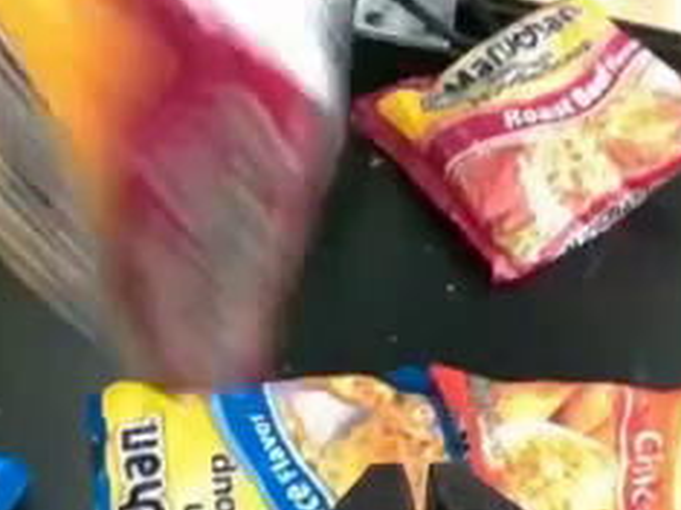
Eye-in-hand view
What's farther from the viewpoint: pixel (511, 433) or pixel (641, 4)? pixel (641, 4)
what is distance of pixel (496, 412) to the camera 0.303 meters
What is the Euclidean distance between pixel (314, 453) and pixel (511, 433)? 0.063 meters
How much extra depth does pixel (389, 247) have over pixel (44, 407)? 0.082 meters
Report the depth value at pixel (128, 456). 0.285 meters
Distance from pixel (128, 456) to pixel (44, 407)? 0.054 meters
So how far away from us is pixel (314, 453) in this picture? 0.295 meters
